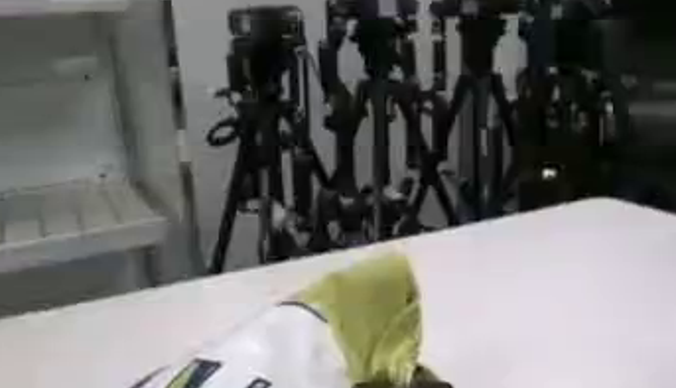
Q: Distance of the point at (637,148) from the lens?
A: around 1.29 m
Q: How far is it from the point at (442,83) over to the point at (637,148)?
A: around 0.52 m
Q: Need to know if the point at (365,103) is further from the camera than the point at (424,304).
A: yes
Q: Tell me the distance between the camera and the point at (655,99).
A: around 1.31 m
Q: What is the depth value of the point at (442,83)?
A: around 1.63 m
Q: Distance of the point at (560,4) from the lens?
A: around 1.59 m
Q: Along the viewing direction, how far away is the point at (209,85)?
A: around 1.60 m
